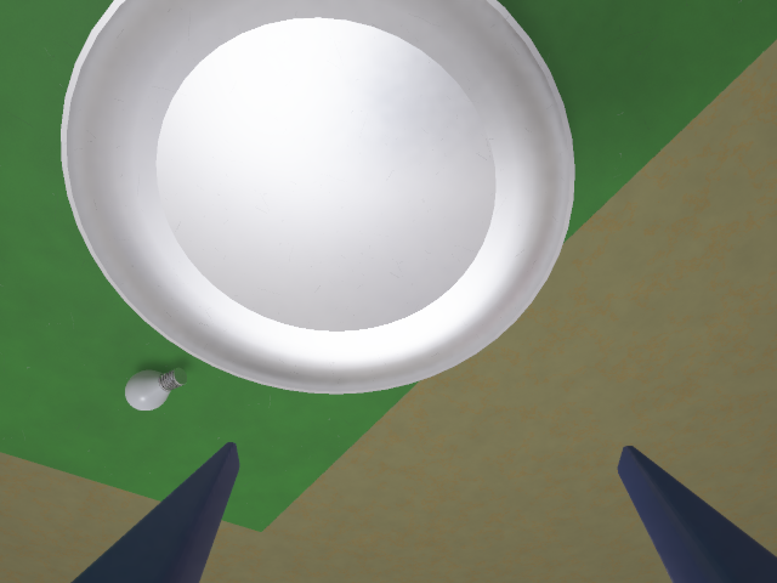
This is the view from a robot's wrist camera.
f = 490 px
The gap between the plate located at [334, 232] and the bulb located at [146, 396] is 41 mm.
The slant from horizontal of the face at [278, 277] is 0°.
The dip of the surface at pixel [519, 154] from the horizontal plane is 23°.
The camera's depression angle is 54°.
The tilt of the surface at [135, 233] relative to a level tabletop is 26°.
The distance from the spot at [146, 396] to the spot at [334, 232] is 188 mm.
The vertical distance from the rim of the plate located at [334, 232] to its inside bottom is 26 mm.
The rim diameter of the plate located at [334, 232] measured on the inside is 264 mm.
